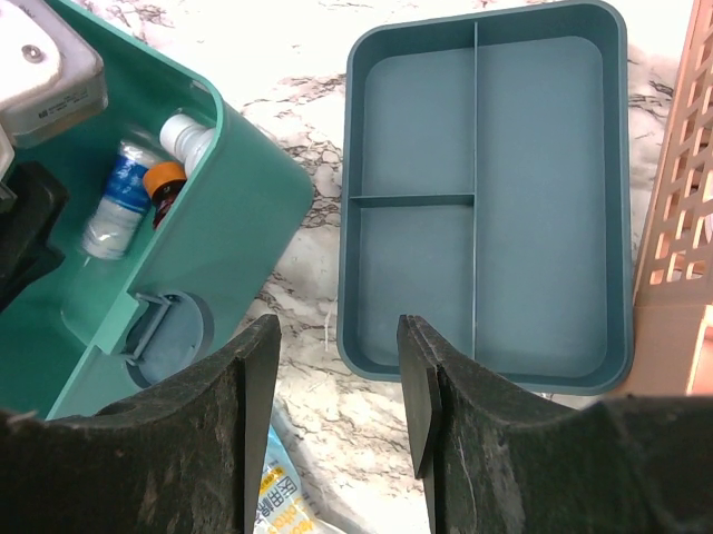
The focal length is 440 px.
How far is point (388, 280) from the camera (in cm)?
27.9
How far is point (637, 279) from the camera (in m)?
0.240
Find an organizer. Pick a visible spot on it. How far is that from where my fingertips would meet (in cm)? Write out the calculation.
Where the fingertips would meet: pixel (338, 322), depth ≈ 14.9 cm
Organizer: pixel (486, 191), depth ≈ 26.9 cm
Ahead = object depth - fingertip depth = 26.9 - 14.9 = 12.0 cm
Right of the fingertips ≈ 8.5 cm
Down from the fingertips ≈ -6.6 cm
Distance = sqrt(ahead^2 + right^2 + down^2) = sqrt(12.0^2 + 8.5^2 + (-6.6)^2) = 16.1 cm
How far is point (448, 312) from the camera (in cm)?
26.8
